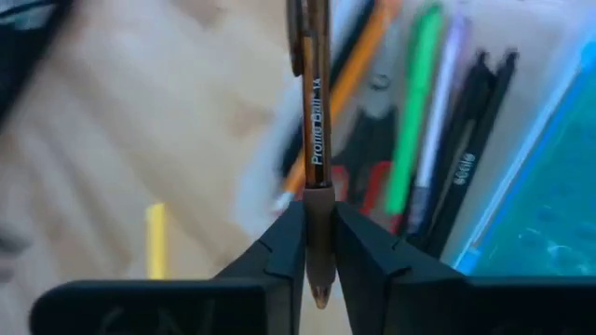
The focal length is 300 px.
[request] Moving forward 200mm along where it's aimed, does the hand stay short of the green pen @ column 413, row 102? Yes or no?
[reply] no
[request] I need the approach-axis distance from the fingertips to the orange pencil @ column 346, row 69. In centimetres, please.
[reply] 12.6cm or so.
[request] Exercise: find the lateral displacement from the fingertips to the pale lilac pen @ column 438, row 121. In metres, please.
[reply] Something like 0.074m to the right.
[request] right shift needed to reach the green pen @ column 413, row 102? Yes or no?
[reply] yes
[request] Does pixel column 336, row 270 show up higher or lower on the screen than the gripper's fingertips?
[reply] Pixel column 336, row 270 is lower in the frame.
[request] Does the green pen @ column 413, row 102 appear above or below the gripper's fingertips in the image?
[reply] The green pen @ column 413, row 102 appears above the gripper's fingertips in the image.
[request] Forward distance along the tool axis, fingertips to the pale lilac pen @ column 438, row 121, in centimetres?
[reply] About 8.4cm along the axis.
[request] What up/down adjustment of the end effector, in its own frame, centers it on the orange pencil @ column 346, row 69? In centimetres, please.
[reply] You'd move 4.7cm up.
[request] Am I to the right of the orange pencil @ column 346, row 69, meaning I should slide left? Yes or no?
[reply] no
